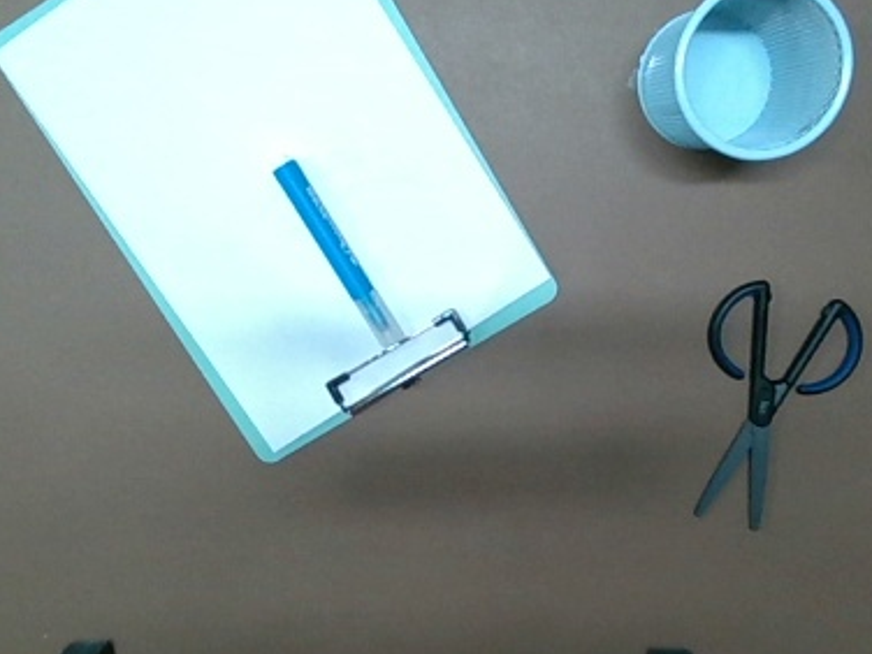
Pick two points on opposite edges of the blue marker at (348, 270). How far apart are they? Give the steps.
Physical size ≈ 13.0 cm
Opposite edges: (282, 165), (396, 345)
Size in pixels = √((396 - 282)² + (345 - 165)²) = 213 px
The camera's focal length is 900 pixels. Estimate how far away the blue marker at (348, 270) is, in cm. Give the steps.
Distance from the camera = focal length × physical size / size in pixels = 900 × 13.0 / 213 = 54.9 cm
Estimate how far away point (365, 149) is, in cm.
54.6
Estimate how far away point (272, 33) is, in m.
0.533
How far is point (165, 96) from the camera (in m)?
0.540
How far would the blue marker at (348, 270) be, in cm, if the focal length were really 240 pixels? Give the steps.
Distance from the camera = focal length × physical size / size in pixels = 240 × 13.0 / 213 = 14.6 cm
